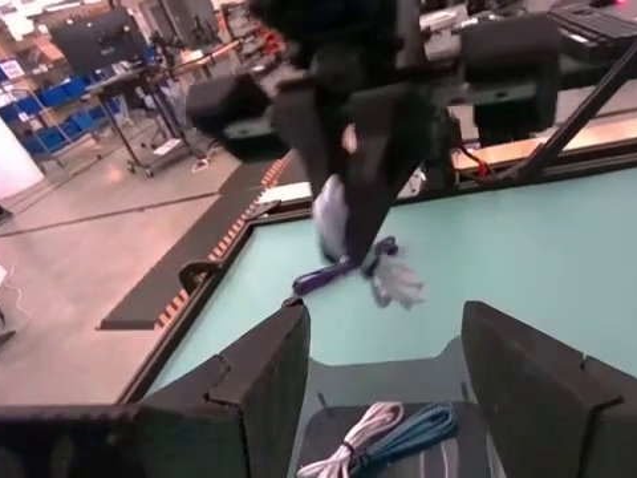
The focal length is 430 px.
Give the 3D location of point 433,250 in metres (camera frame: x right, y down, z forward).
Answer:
(0.174, 0.017, 0.639)

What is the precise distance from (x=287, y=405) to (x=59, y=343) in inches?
120.40

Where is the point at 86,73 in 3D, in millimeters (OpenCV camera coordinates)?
(-2228, -1596, 4304)

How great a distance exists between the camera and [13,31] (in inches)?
204.18

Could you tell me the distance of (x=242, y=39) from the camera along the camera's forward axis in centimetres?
534.2

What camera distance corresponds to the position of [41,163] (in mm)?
5975

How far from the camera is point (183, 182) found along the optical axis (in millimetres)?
4506

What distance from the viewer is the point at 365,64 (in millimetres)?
202

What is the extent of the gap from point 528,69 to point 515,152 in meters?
0.676

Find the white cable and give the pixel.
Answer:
[332, 219]

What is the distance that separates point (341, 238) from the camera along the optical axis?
200mm

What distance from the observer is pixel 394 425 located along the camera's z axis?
1.329 ft

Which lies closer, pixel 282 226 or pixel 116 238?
pixel 282 226

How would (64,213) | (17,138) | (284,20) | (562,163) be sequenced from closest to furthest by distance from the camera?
1. (284,20)
2. (562,163)
3. (64,213)
4. (17,138)

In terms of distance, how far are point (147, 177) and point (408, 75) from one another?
5.252m

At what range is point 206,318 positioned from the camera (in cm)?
68.1

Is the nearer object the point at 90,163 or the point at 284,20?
the point at 284,20

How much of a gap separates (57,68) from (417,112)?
21.401 feet
